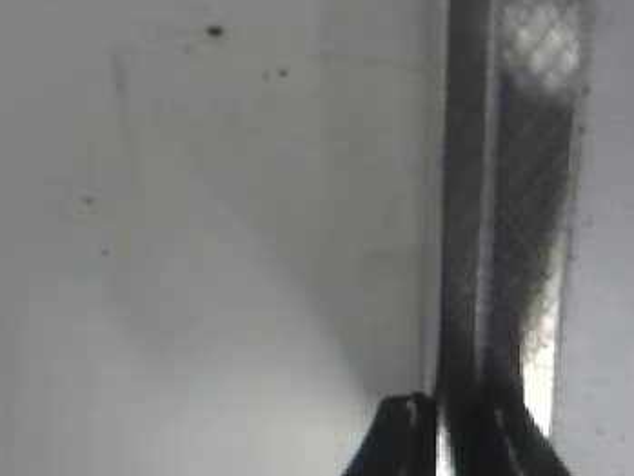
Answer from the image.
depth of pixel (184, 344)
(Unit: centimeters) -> Around 12 cm
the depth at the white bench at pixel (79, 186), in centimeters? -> Around 12 cm
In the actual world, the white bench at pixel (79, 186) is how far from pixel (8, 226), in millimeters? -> Around 11 mm
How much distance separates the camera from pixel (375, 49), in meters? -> Around 0.11 m
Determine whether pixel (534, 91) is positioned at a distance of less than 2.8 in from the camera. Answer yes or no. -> No
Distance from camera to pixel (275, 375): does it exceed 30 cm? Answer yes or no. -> No
